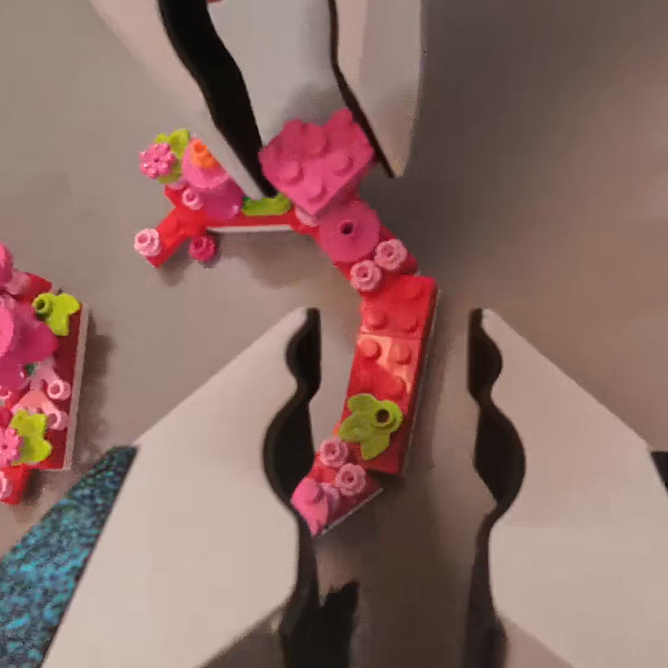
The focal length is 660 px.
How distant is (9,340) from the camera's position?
6.79 inches

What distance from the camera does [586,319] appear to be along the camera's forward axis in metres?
0.153

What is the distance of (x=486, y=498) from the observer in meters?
0.148

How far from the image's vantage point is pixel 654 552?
0.241ft

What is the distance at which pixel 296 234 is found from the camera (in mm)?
186

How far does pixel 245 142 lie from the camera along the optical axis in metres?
0.145

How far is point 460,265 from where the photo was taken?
0.168 metres

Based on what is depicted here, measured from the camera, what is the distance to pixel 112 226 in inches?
8.19
